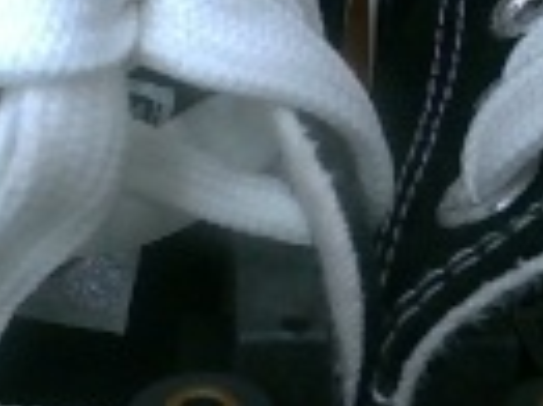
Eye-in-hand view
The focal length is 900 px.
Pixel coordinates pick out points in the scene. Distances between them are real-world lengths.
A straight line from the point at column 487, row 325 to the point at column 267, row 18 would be 0.035 meters long.
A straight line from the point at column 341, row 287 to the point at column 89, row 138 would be 0.029 meters long.
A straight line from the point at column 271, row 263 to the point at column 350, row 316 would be 0.011 meters long.
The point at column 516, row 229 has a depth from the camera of 0.088 meters.
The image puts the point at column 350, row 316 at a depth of 0.090 meters.
